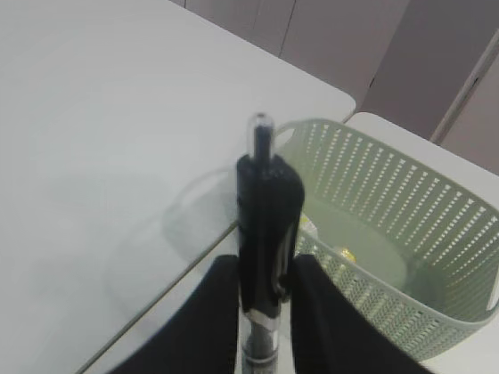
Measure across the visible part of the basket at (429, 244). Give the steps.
True span ≈ 21.8 cm
Edge pixels: (280, 148), (493, 314)
Span in the image = sqrt((493 - 280)^2 + (314 - 148)^2) = 270 px
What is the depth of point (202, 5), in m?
1.257
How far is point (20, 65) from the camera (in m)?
0.550
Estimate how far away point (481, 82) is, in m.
1.275
